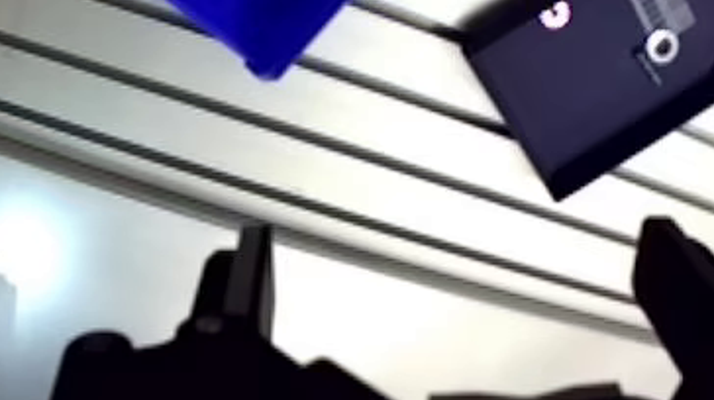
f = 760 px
<question>Quick one: depth of the black tray located at <589, 110>? Roughly is fine.</question>
<answer>20 inches</answer>
<question>Compute the depth of point <344, 299> in camera coordinates. Roughly is fine.</question>
<answer>22 inches</answer>
<question>Less than 10 inches between the lens and point <181, 171>? Reply YES or NO.</question>
<answer>NO</answer>
<question>Is point <646, 106> less than 27 inches away from where the picture was taken? Reply YES or NO.</question>
<answer>YES</answer>
